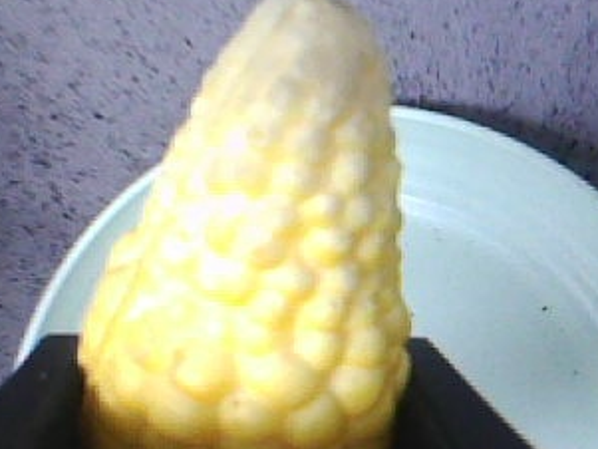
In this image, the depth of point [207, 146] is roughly 10.1 cm.
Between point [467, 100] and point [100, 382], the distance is 21.9 cm.
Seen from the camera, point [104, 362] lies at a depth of 10.6 cm.
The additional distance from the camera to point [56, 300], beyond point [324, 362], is 19.2 cm.
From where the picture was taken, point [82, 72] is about 33.0 cm away.
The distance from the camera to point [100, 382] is 10.6 cm.
